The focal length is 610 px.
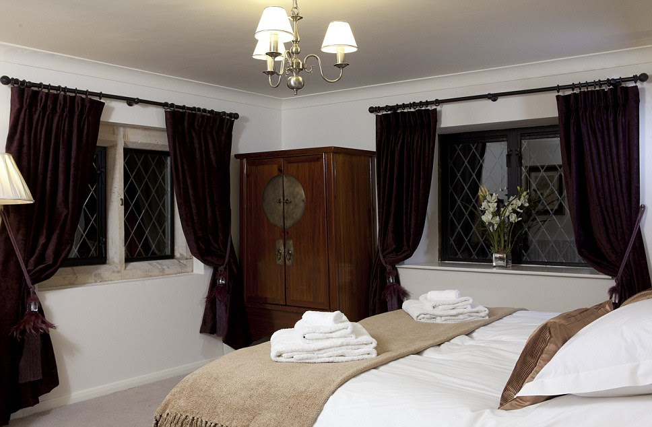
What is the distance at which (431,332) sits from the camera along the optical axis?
9.35ft

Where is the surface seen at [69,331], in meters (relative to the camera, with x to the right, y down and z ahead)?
(-1.69, 0.78, 4.01)

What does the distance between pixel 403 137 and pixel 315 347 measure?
2729 mm

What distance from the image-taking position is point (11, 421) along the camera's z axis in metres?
3.67

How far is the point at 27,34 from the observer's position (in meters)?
3.48

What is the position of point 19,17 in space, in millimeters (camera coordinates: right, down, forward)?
(-1605, -1026, 3186)

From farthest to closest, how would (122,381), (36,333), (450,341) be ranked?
1. (122,381)
2. (36,333)
3. (450,341)

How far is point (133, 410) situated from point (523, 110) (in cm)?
337

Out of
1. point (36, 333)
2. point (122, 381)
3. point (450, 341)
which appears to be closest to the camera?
point (450, 341)

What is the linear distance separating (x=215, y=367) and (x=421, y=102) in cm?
303

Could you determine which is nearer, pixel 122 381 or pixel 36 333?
pixel 36 333

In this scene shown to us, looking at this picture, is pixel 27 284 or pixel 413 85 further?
pixel 413 85

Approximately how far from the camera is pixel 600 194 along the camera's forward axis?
3.99 meters

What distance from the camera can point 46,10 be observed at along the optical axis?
3088mm

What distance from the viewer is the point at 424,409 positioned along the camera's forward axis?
1828 millimetres

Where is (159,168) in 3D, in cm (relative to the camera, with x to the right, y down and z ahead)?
(-133, -36, 485)

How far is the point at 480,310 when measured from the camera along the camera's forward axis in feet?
10.4

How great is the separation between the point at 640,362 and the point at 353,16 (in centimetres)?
226

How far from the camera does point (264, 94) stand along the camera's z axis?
5.36 m

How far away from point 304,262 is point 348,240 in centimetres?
38

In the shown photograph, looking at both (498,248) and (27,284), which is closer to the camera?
(27,284)

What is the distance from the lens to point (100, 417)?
373cm

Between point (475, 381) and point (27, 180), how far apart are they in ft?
9.71
